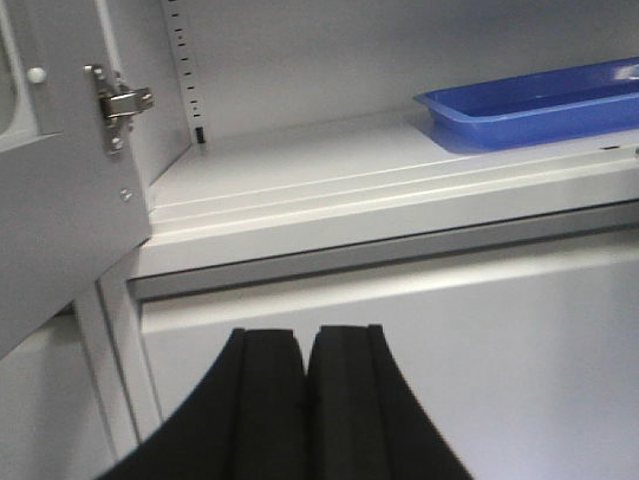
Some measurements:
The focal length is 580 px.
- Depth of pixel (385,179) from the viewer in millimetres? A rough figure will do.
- Around 491 mm.
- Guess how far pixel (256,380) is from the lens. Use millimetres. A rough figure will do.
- Somewhere near 96 mm.
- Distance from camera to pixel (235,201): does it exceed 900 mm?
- no
